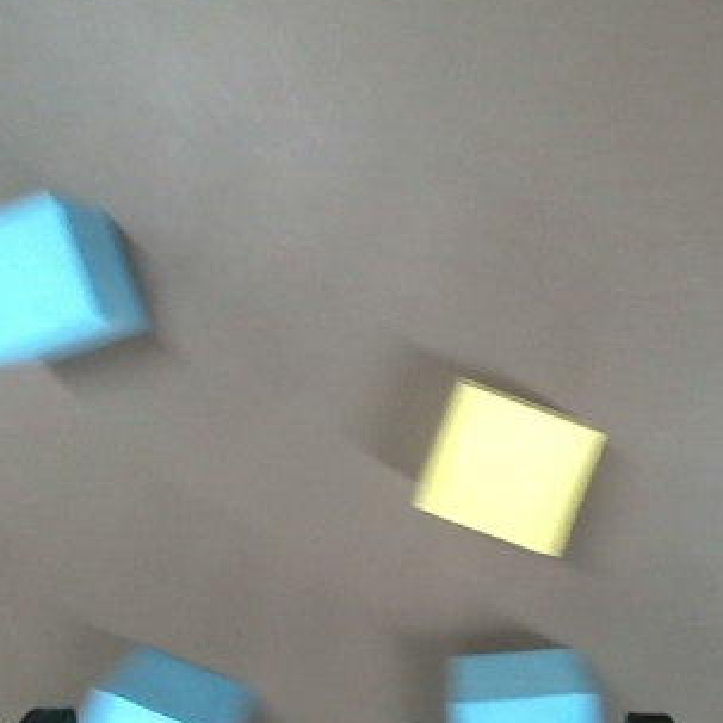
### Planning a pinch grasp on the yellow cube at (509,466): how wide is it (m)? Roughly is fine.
0.07

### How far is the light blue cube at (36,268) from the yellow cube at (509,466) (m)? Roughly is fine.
0.23

